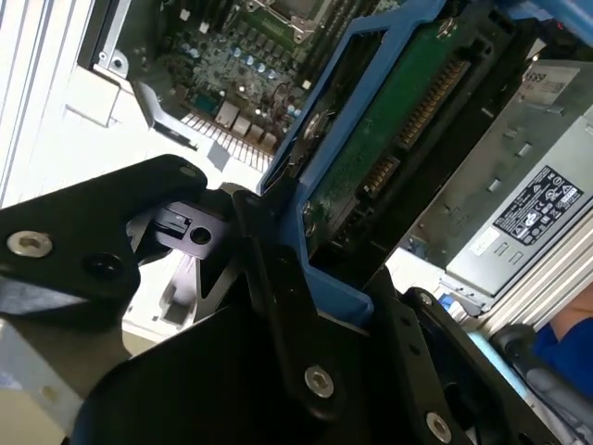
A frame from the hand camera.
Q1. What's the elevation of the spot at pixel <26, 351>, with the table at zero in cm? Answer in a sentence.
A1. Its height is 40.4 cm.

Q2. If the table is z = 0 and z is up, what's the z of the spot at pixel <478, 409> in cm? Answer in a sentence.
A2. Its height is 39.2 cm.

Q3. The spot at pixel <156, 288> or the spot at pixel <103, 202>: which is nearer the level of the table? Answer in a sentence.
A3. It's the spot at pixel <156, 288>.

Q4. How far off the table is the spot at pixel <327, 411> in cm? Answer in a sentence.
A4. It's 41.0 cm up.

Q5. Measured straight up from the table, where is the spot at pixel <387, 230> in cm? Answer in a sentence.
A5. It's 35.1 cm up.

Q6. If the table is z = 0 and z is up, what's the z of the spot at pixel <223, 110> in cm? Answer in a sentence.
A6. It's 5.3 cm up.

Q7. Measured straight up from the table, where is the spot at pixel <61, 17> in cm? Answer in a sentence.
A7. It's 0.0 cm up.

